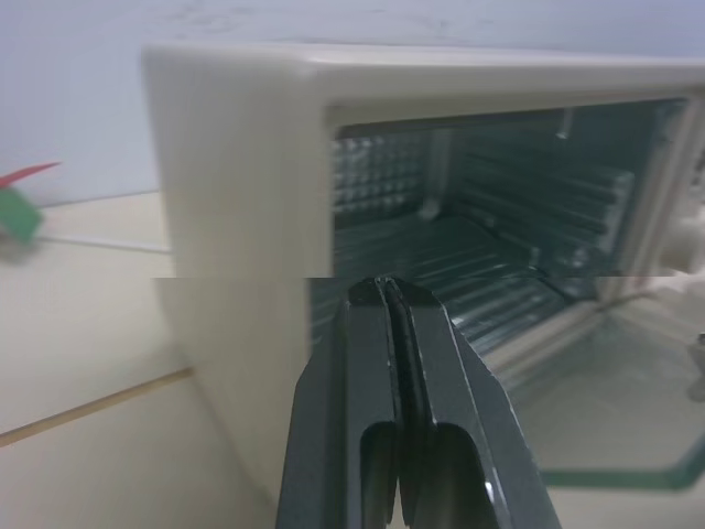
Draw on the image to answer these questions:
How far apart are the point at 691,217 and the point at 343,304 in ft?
0.953

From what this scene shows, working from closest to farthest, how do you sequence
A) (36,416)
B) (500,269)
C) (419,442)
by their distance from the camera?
(419,442)
(36,416)
(500,269)

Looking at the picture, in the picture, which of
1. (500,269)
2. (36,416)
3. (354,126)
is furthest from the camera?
(500,269)

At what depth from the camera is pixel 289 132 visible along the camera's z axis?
0.109 metres

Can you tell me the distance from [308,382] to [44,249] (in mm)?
443

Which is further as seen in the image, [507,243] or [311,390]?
[507,243]

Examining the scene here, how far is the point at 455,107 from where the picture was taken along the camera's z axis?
0.416 feet

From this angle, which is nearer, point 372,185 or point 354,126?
point 354,126

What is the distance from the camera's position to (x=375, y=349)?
6.8 centimetres

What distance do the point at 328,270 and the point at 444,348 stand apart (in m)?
0.058

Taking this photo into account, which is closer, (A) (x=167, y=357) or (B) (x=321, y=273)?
(B) (x=321, y=273)

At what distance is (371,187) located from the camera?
367 mm

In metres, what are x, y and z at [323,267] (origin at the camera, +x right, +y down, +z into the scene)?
(-0.008, 0.000, 0.120)

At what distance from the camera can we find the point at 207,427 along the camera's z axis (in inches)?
9.21

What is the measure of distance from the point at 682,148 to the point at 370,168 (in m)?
0.208

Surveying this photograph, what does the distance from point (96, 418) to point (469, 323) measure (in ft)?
0.737

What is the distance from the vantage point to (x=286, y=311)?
12.8 centimetres

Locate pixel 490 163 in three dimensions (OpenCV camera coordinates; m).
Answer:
(0.114, -0.085, 0.359)

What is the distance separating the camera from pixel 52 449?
219 mm

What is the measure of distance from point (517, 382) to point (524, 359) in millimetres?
15

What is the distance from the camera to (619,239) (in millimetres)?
289

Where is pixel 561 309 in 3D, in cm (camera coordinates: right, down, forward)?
(14.4, 3.0, 29.9)

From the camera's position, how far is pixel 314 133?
0.108 metres
